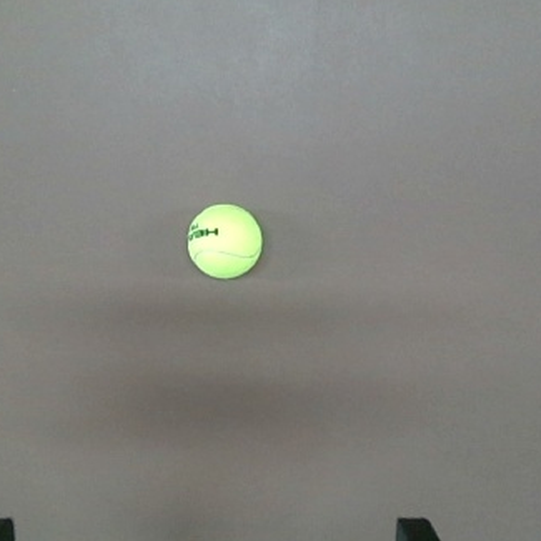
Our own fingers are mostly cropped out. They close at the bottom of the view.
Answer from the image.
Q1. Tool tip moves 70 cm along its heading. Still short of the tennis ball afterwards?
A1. nope

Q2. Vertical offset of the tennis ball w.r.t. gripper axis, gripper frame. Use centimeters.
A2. 7.0 cm up

